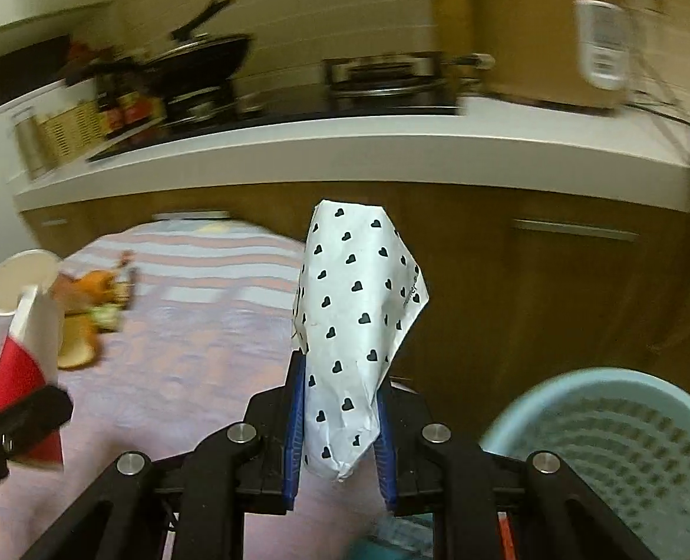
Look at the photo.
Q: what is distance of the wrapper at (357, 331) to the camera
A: Its depth is about 104 mm.
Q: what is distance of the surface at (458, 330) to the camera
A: Its depth is about 476 mm.
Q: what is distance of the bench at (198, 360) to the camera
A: Its depth is about 272 mm.
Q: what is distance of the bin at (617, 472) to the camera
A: Its depth is about 286 mm.
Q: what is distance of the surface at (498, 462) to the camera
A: Its depth is about 69 mm.
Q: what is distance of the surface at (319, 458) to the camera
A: Its depth is about 95 mm.
